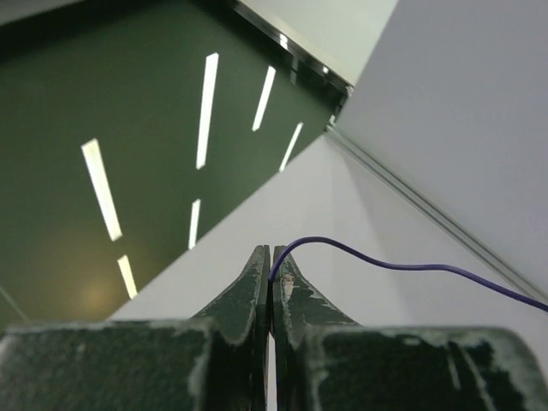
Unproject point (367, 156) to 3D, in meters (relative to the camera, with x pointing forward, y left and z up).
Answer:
(1.007, -0.256, 0.134)

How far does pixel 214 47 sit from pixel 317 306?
5.140 ft

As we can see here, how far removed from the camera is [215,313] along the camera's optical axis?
8.3cm

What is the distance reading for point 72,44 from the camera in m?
1.127

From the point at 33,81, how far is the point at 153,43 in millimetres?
410

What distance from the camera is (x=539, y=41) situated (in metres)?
0.615

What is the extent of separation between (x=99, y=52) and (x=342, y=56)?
3.449ft

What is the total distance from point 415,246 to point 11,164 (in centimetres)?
116.5

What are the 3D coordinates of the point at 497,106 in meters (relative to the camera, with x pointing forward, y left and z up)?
(0.724, -0.442, 0.196)

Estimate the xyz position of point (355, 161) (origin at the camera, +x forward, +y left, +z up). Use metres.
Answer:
(1.008, -0.223, 0.120)

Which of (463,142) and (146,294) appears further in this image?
(463,142)

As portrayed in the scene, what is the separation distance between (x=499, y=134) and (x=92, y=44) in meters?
1.160

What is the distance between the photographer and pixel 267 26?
1720mm

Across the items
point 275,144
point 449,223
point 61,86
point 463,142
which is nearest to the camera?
point 463,142

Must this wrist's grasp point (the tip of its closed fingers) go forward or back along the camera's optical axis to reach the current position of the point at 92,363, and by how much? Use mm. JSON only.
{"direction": "back", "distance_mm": 117}

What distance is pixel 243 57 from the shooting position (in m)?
1.595

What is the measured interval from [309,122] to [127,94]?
1022 millimetres

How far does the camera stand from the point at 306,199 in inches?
35.72

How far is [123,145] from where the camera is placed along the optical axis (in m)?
1.374

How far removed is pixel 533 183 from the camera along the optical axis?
76.4 centimetres

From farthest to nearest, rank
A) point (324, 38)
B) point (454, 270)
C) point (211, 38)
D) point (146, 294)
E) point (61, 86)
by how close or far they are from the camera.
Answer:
1. point (324, 38)
2. point (211, 38)
3. point (61, 86)
4. point (454, 270)
5. point (146, 294)

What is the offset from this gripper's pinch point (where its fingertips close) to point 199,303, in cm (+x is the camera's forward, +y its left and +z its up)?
(57.4, 14.6, -17.3)

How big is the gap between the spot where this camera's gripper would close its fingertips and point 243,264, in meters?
0.649

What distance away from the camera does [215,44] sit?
1.482m

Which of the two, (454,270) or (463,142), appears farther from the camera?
(454,270)

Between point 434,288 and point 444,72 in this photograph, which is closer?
point 444,72

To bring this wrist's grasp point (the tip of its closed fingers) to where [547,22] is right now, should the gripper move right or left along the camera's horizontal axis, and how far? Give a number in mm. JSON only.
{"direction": "right", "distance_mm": 446}
